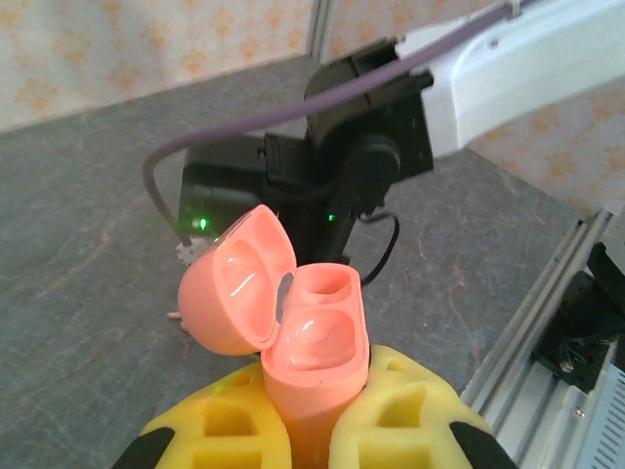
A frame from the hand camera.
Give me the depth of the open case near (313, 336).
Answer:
8.5 centimetres.
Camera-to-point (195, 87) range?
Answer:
75.6 centimetres.
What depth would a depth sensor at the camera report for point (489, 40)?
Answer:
19.8 centimetres.
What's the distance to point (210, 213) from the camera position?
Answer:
24.3 centimetres.
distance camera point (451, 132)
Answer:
21.1 centimetres.
